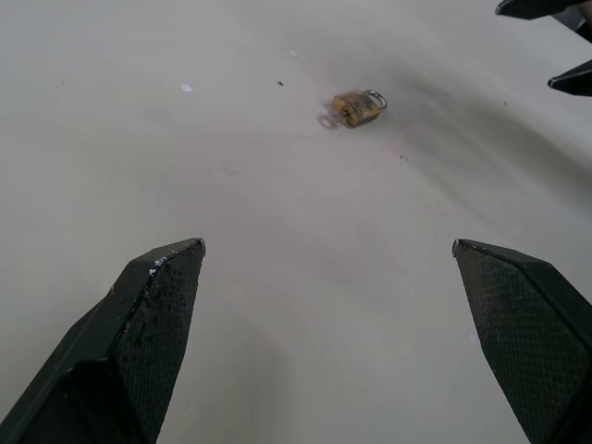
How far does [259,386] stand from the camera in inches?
4.11

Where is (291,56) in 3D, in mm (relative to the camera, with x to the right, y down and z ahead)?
(-3, -117, 252)

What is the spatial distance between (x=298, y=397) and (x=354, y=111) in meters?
0.168

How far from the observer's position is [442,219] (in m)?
0.207

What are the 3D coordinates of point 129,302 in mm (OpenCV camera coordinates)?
(-29, 14, 64)

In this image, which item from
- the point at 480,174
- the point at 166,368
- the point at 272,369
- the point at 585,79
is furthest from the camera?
the point at 480,174

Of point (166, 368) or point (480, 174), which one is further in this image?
point (480, 174)

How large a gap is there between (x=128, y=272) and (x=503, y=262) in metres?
0.078

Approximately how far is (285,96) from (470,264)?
0.166m

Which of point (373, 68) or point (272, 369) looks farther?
point (373, 68)

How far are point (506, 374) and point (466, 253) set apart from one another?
0.031m

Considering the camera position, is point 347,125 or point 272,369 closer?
point 272,369

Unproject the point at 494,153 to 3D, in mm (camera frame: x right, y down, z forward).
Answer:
(152, -55, 277)

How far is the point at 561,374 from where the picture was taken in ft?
0.199

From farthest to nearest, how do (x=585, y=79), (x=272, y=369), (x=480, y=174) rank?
(x=480, y=174), (x=585, y=79), (x=272, y=369)

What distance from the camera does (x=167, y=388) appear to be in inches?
2.90

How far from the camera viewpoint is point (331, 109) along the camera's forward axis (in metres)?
0.233

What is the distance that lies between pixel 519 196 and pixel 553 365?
226 millimetres

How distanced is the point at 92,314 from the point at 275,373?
0.064 m

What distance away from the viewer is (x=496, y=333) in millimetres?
81

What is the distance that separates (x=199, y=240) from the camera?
9.8cm

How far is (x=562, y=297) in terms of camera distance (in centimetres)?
6.5

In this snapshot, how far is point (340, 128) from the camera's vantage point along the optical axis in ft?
0.739
